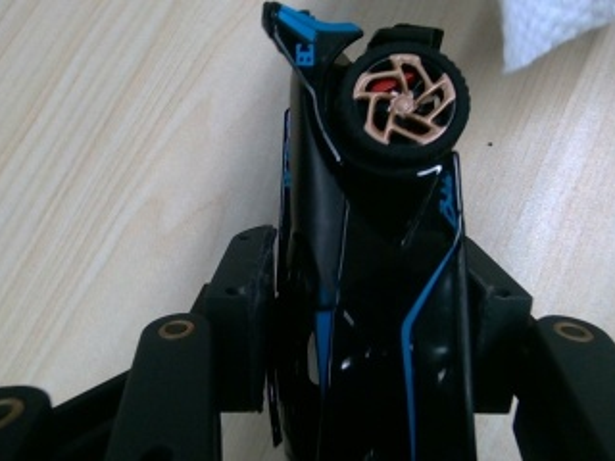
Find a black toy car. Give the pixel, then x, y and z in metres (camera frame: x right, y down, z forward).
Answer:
(366, 239), at (0.010, 0.001, 0.071)

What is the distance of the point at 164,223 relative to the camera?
0.140 metres

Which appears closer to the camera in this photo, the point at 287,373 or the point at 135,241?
the point at 287,373

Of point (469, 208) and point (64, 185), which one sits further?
point (64, 185)

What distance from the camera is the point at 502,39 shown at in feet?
0.451

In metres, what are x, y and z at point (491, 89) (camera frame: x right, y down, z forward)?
(0.060, -0.046, 0.134)

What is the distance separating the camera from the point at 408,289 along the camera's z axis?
70mm

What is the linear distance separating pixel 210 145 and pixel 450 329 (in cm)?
10.5

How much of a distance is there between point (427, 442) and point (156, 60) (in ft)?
0.494

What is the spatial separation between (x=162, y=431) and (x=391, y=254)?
1.68 inches

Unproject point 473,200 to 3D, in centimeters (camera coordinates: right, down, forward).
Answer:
(5.1, -0.9, 12.8)

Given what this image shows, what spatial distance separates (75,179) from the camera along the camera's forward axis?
0.488 ft

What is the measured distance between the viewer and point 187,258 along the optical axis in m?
0.137

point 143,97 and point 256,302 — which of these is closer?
point 256,302

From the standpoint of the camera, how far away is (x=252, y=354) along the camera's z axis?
73mm

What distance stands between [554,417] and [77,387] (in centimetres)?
13.4

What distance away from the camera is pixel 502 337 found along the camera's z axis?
72 mm

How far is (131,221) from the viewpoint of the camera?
0.142m

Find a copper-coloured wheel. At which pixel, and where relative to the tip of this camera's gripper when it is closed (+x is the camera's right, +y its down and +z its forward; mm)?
(402, 102), offset (2, -25, -57)
